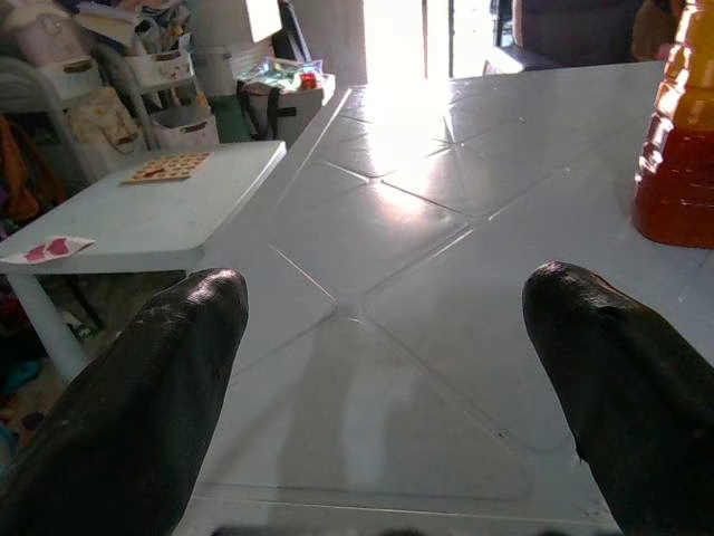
d_depth(the spot at pixel (555,184), the spot at pixel (321,268)) = 7.4 centimeters
far object the spot at pixel (441,188) vs the spot at pixel (485,423) = the spot at pixel (441,188)
measured depth of the spot at pixel (459,423) = 16.1 centimeters
the spot at pixel (425,362) distance from viewpoint = 18.8 centimeters
the spot at pixel (485,423) ↔ the spot at pixel (425,362) distance = 3.7 centimeters
viewer distance to the spot at pixel (562,342) = 8.6 centimeters
